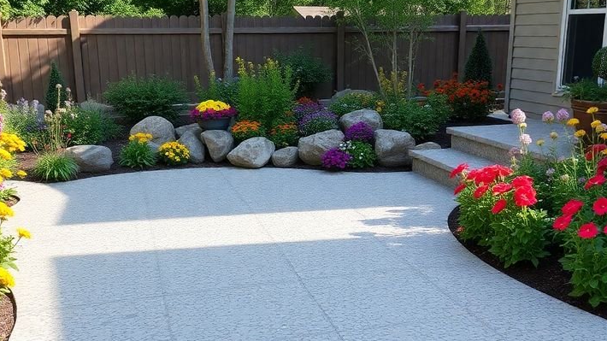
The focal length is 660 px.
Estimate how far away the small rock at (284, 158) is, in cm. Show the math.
Opposite edges: (271, 157), (298, 157)
Actual span ≈ 34.2 cm
Span in pixels = 298 - 271 = 27 px
Depth = focal length * actual span / span in pixels = 660 * 34.2 / 27 = 836.0 cm
